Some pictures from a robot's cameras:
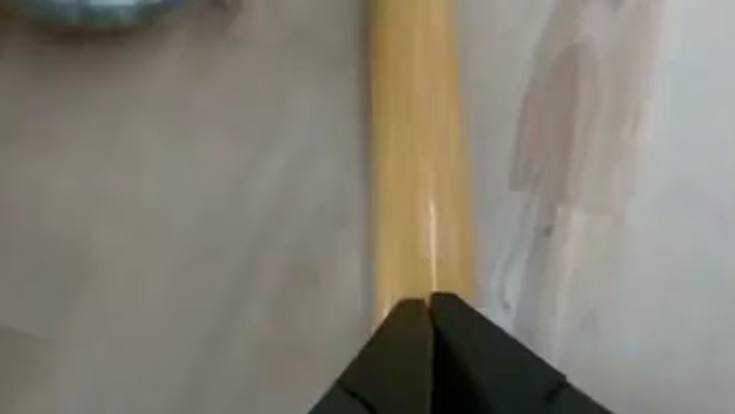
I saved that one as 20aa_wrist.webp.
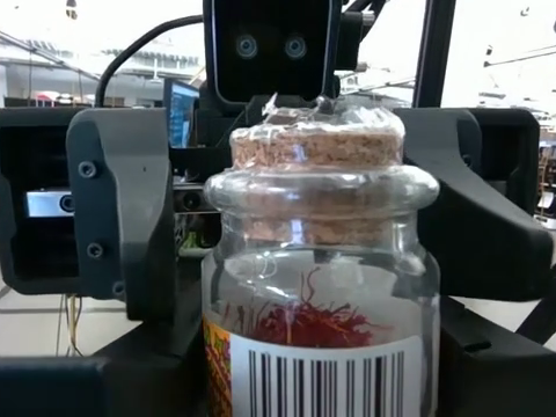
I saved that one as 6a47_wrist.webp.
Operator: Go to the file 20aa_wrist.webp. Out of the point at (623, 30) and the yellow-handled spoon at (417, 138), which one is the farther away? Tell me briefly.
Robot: Farther: the point at (623, 30)
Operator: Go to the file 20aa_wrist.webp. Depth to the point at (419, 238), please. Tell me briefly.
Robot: About 10.7 centimeters.
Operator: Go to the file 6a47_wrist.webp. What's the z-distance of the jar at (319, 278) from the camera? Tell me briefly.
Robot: I'd estimate 5.6 centimeters.
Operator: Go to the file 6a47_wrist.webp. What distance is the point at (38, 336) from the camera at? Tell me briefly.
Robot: 242.3 centimeters from the camera.
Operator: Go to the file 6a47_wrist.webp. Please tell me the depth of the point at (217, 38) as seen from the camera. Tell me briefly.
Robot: Looks like 15.7 centimeters.
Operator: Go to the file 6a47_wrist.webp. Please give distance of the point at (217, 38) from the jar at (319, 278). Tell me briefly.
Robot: Estimated: 13.4 centimeters.
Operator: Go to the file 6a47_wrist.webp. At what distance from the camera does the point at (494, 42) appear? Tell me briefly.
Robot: Looks like 436.0 centimeters.
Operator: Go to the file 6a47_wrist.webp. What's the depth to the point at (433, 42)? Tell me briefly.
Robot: Its depth is about 56.4 centimeters.
